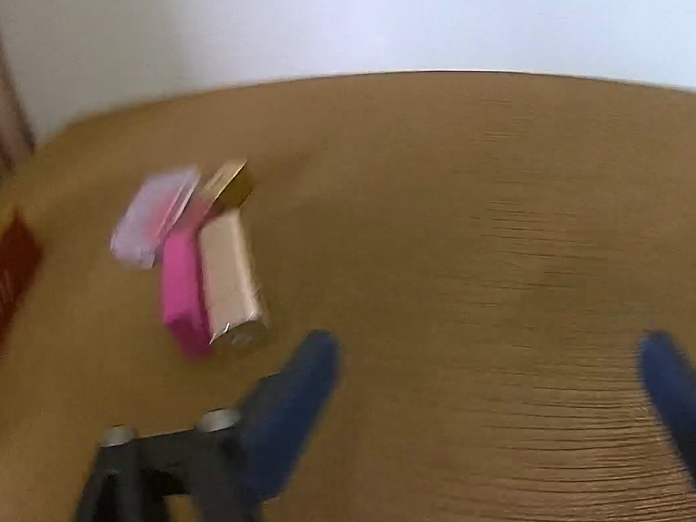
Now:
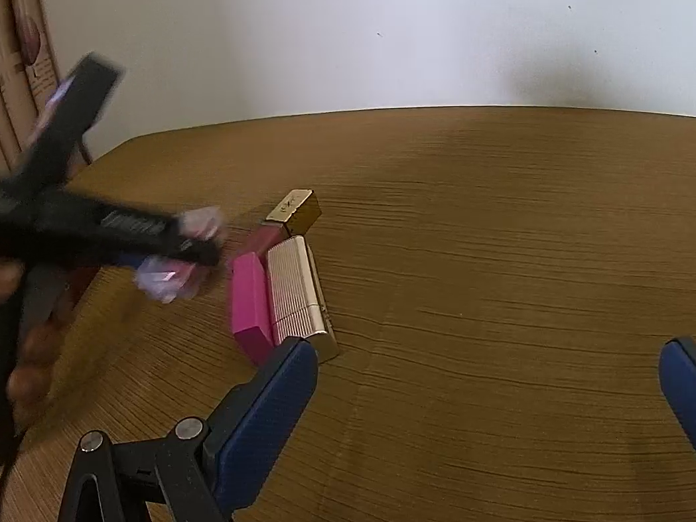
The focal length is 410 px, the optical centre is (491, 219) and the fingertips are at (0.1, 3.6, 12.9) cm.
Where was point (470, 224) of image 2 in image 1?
[408, 194]
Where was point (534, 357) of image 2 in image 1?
[483, 336]
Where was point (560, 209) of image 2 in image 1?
[503, 178]
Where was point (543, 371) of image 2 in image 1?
[494, 350]
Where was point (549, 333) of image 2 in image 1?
[497, 309]
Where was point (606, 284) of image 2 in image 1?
[554, 256]
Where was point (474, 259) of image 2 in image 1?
[414, 232]
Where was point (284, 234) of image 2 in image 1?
[217, 210]
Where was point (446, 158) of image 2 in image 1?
[383, 126]
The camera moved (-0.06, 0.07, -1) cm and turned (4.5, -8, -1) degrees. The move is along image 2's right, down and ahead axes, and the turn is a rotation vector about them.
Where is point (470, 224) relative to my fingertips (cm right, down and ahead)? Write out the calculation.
Same point in image 1: (408, 194)
Lens distortion: small
With the camera's turn undone = (408, 194) rotated by (-4.5, 8, 1) degrees = (467, 226)
Parallax in x = 467 − 470 = -3 px, too small to triangulate
Depth by eye ≈ 20.1 cm
Right of the camera = (x − centre x) × depth / focal length = (470 − 491) × 20.1 / 410 = -1.0 cm
Down from the camera = (y − centre y) × depth / focal length = (224 − 219) × 20.1 / 410 = 0.2 cm
Offset = (right, down, depth) − fingertips = (-1.0, 0.2, 20.1) − (0.1, 3.6, 12.9) = (-1.1, -3.4, 7.2) cm
Between the fingers? no
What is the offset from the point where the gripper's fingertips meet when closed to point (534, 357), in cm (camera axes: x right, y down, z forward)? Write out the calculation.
Same point in image 1: (483, 336)
Lens distortion: too large to triangulate
Depth by eye ≈ 13.6 cm
Right of the camera ≈ 1.5 cm
Down from the camera ≈ 4.8 cm
Offset = (right, down, depth) − fingertips = (1.5, 4.8, 13.6) − (0.1, 3.6, 12.9) = (1.4, 1.2, 0.7) cm
Between the fingers? maybe
